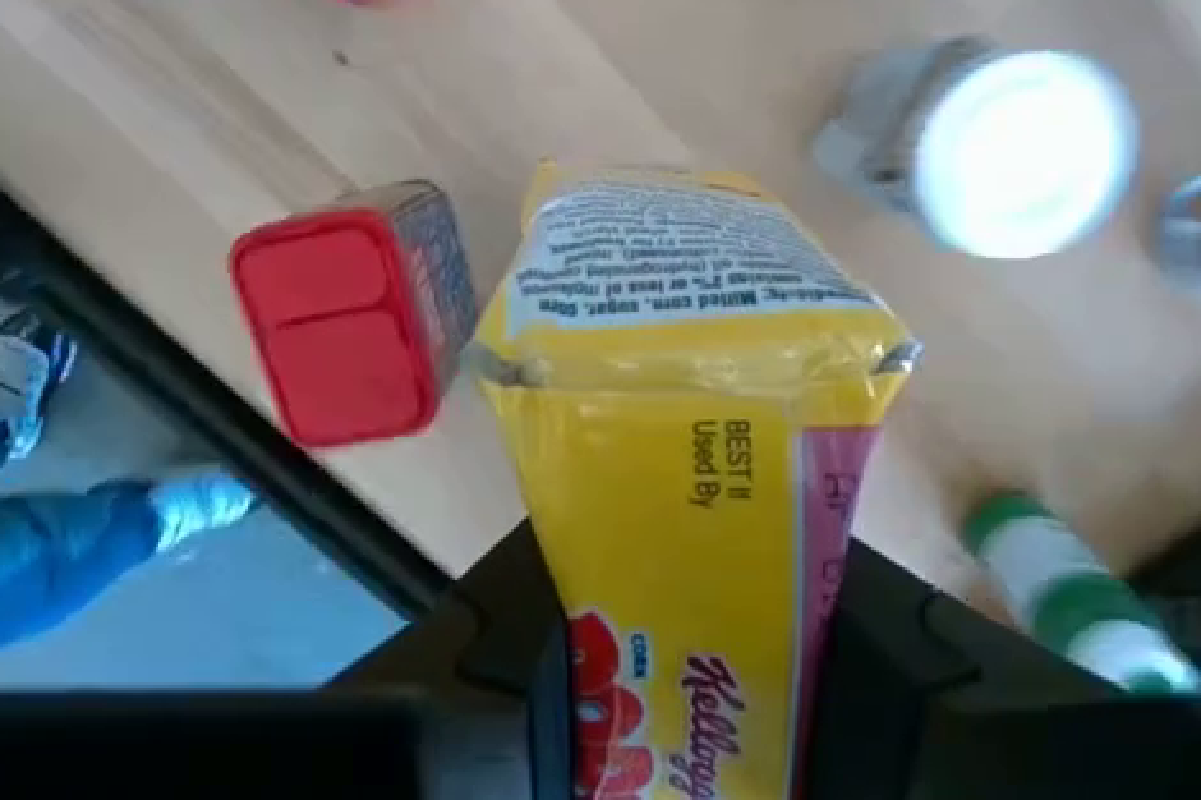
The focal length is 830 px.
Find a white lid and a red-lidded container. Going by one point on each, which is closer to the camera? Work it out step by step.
White lid: at (1025, 146), depth ≈ 18.1 cm
Red-lidded container: at (351, 272), depth ≈ 22.4 cm
Depths: 18.1 < 22.4
Closer to the camera: white lid
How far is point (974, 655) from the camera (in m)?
0.063
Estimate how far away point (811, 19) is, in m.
0.273
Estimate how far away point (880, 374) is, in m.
0.071
